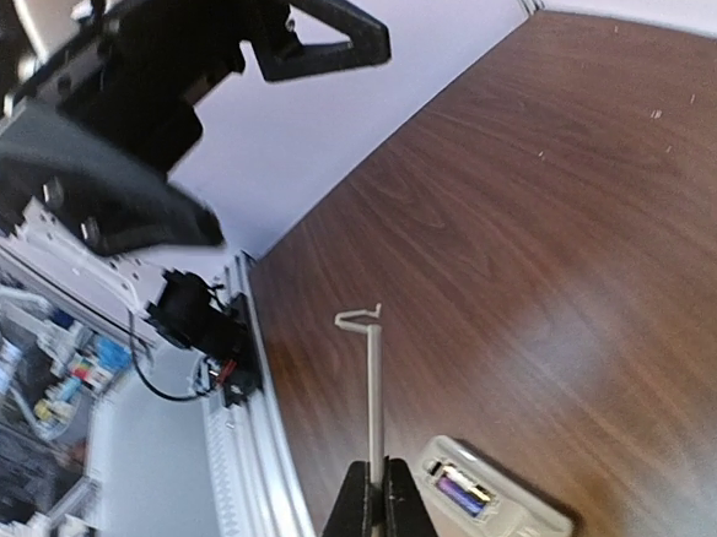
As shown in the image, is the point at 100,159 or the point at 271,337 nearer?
the point at 100,159

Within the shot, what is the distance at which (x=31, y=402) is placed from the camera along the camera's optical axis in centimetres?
253.5

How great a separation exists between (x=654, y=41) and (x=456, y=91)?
1.040ft

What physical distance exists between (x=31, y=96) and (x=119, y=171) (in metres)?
0.065

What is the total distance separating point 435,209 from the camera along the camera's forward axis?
1.575 feet

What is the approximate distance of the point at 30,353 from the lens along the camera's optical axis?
2560 mm

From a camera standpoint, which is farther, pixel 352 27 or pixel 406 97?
pixel 406 97

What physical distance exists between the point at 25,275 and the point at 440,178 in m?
0.720

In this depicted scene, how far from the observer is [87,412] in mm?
1507

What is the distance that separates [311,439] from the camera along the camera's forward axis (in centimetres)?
40.2

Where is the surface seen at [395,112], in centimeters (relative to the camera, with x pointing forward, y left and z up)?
(66.2, -6.2, 26.1)

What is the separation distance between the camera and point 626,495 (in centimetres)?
20.3

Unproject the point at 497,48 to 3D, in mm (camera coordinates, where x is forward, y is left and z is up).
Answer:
(605, -232, 369)

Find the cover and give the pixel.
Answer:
(373, 381)

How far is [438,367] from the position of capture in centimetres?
35.9

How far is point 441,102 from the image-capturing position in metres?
0.609

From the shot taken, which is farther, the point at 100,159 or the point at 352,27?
the point at 352,27

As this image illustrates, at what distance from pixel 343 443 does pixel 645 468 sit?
0.868ft
